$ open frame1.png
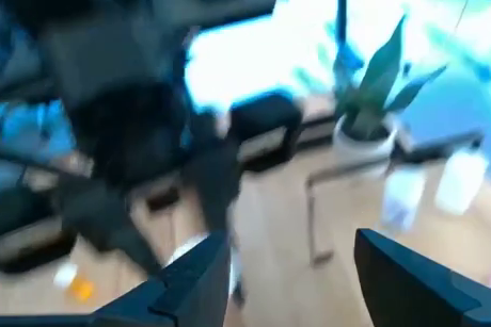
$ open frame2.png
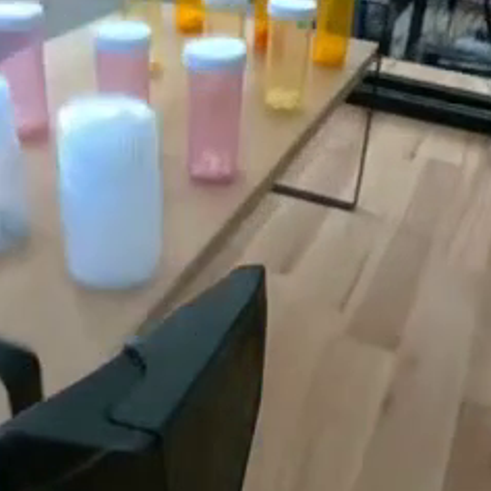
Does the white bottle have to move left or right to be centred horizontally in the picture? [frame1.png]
left
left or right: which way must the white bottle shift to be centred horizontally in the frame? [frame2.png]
right
